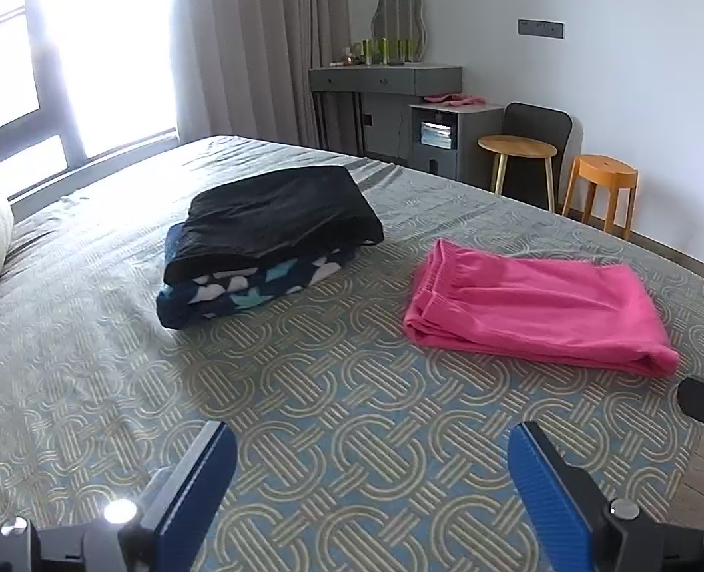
<question>Looking at this photo, would you say the point at <342, 247> is nearer to the camera than the point at <504, 8>? Reply YES or NO.</question>
<answer>YES.</answer>
<question>Looking at this photo, would you say the point at <645, 222> is nearer to the camera than the point at <399, 497>? Reply YES or NO.</question>
<answer>NO.</answer>
<question>Looking at this photo, would you say the point at <590, 211> is nearer to the camera than the point at <439, 202>? Reply YES or NO.</question>
<answer>NO.</answer>
